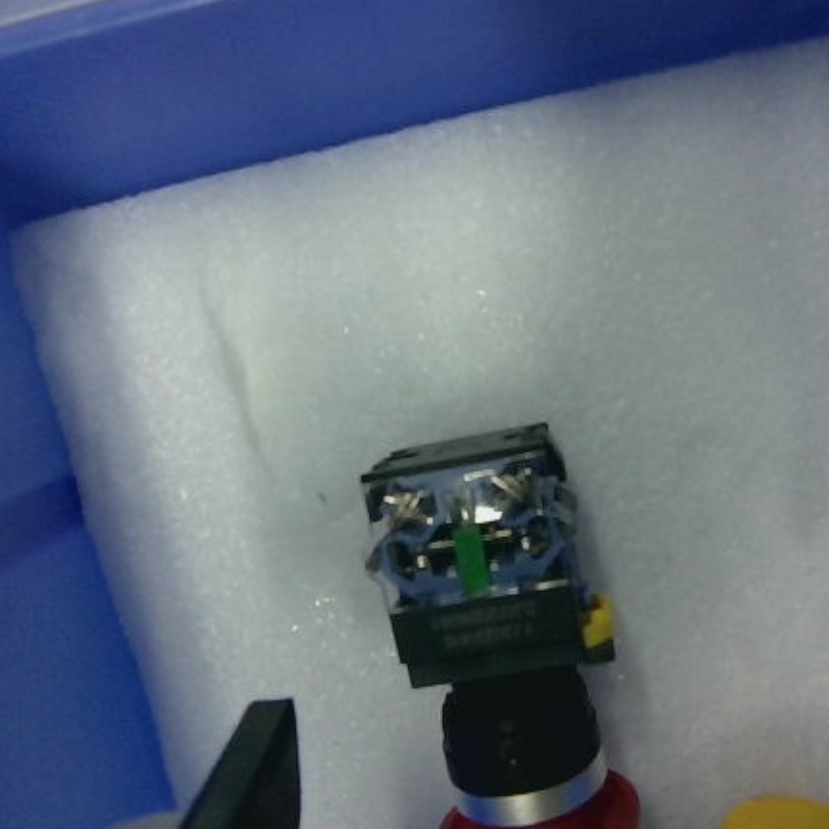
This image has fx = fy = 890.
The up/down move of the end effector in its own frame that lines it up with the red cap seen at <601, 828> is two centimetres down.
